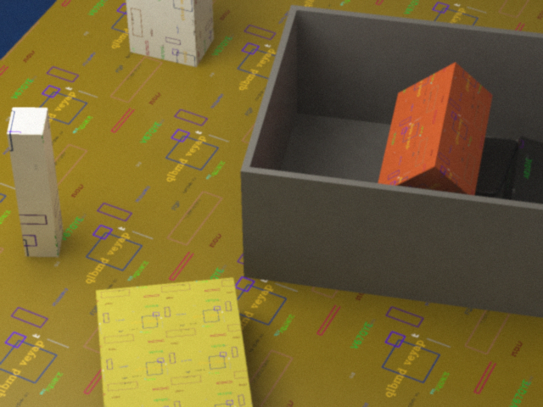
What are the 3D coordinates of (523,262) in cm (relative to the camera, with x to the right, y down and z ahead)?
(28.0, 6.5, 205.2)

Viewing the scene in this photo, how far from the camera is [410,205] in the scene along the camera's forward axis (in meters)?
2.02

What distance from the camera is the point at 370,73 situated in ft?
7.51

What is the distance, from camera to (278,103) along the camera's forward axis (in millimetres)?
2196

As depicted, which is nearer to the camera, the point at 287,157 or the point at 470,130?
the point at 470,130

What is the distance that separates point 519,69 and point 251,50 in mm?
394

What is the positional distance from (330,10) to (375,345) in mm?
428

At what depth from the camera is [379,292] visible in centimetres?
213.2

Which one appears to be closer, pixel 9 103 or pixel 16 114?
pixel 16 114

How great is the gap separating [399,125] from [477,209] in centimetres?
18.9

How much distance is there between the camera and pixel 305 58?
2.29 metres

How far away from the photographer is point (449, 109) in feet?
6.88

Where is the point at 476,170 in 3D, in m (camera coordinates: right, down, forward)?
(0.232, -0.037, 2.091)

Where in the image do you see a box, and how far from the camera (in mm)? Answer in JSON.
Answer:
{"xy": [438, 133], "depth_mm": 2074}

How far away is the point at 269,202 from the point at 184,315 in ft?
0.52

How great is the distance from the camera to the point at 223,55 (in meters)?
2.45

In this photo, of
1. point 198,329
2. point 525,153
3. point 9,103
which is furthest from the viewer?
point 9,103

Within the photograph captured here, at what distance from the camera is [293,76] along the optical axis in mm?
2292
